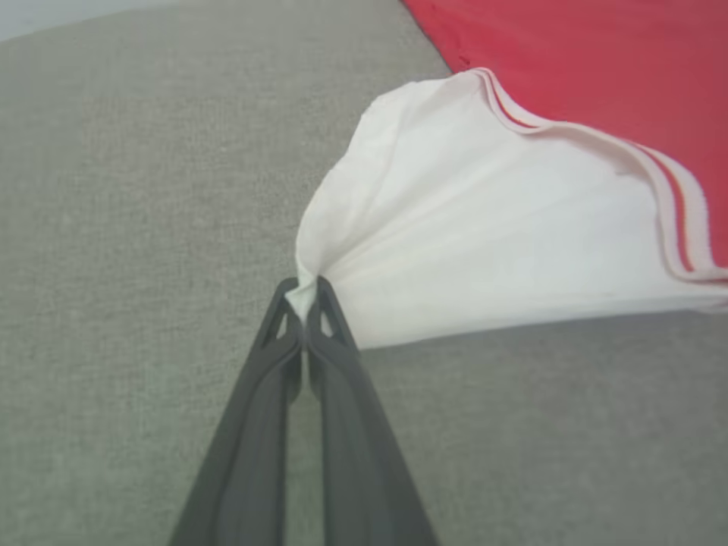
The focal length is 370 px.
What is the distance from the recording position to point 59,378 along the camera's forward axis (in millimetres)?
133

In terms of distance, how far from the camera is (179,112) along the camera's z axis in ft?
0.670

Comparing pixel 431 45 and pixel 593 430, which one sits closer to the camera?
pixel 593 430

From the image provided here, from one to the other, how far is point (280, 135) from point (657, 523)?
0.739 ft

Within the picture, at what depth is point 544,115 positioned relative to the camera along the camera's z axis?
206mm

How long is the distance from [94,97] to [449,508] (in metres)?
0.292

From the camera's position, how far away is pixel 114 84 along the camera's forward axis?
0.220 meters

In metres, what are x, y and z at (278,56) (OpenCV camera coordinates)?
(-0.056, -0.144, 0.234)

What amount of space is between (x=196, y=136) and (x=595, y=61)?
0.807ft

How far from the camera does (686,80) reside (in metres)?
0.226

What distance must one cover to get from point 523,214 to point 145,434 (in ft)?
0.569

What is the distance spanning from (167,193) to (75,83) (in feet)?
0.466

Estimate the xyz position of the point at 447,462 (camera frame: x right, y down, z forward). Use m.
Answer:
(0.029, 0.066, 0.133)

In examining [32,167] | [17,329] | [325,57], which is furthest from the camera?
[325,57]

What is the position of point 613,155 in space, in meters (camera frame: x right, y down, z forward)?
(0.119, -0.056, 0.184)

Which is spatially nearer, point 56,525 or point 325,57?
point 56,525

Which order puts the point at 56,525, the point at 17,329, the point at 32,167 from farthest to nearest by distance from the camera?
the point at 32,167
the point at 17,329
the point at 56,525

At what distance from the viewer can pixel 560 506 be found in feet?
0.432

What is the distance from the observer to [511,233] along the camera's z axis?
0.159m

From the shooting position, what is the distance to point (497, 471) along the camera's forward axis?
0.134m

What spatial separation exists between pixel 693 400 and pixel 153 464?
7.93 inches

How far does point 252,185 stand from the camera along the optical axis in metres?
0.178

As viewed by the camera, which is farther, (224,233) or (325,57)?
(325,57)
